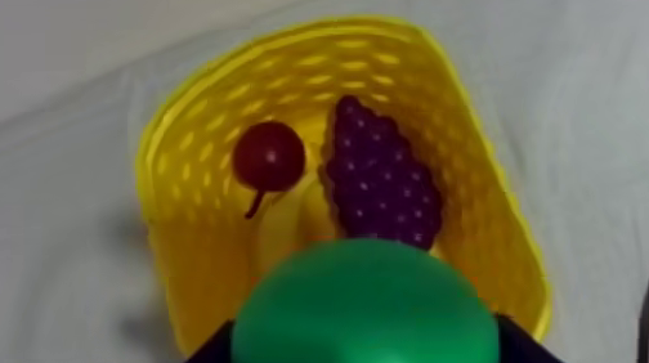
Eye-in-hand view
The small red fruit @ (271, 155) has a depth from the camera of 0.354 meters.
The 3D distance between the banana @ (287, 224) and the small red fruit @ (271, 155) comes to 0.056 meters.
The camera is separated from pixel (517, 180) by 0.356 meters.
Along the camera's viewing axis, pixel (347, 85) is 0.346 meters out.
The banana @ (287, 224) lies at roughly 0.373 meters from the camera.
Between pixel (197, 251) and the yellow basket @ (179, 140), the distance is 0.074 meters.
The scene depth at the yellow basket @ (179, 140) is 0.321 meters.
Pixel (583, 111) lies at roughly 0.356 meters from the camera.
